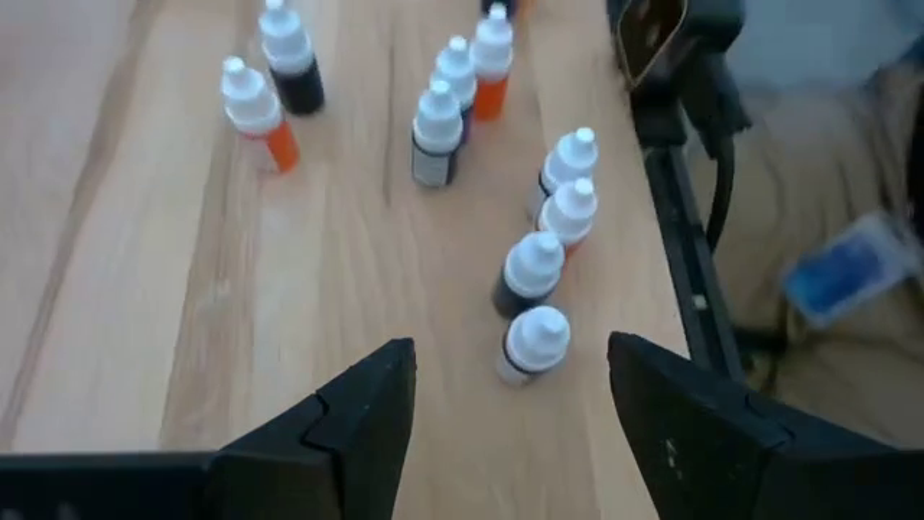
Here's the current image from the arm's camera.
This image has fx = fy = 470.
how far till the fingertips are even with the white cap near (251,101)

Roughly 3.1in.

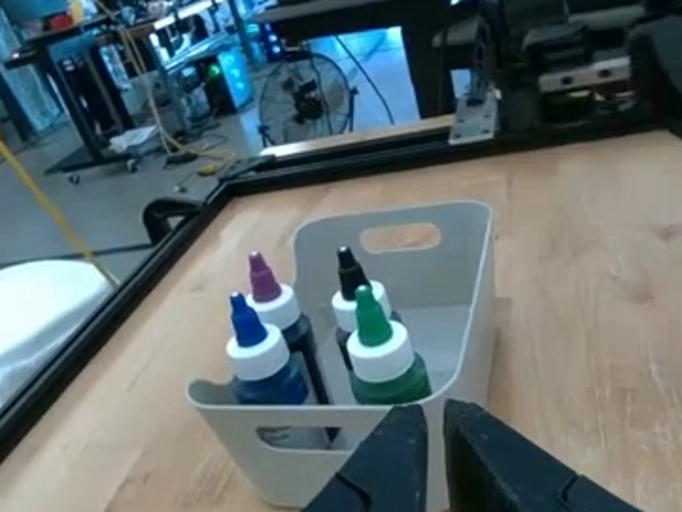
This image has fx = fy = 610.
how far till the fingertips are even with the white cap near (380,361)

Roughly 5.6in.

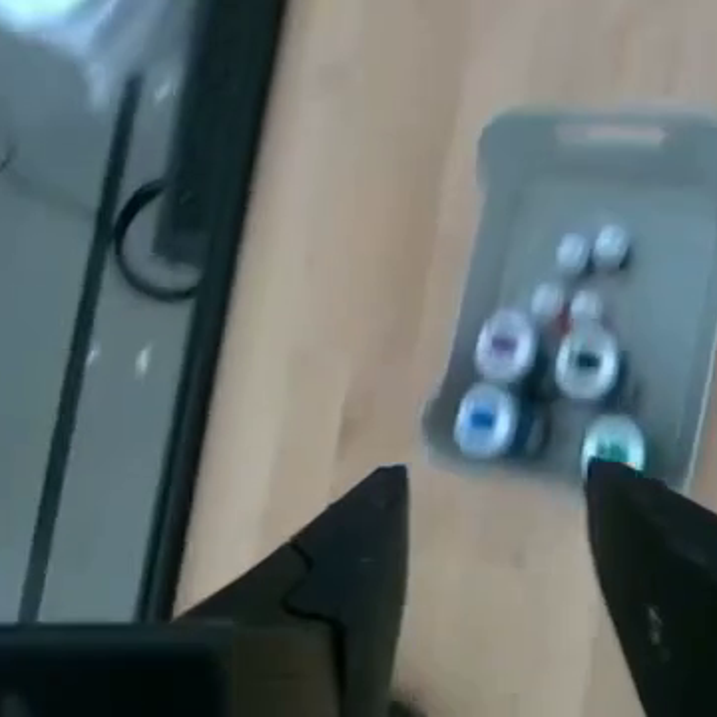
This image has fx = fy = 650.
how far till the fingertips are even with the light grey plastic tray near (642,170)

Roughly 11.5in.

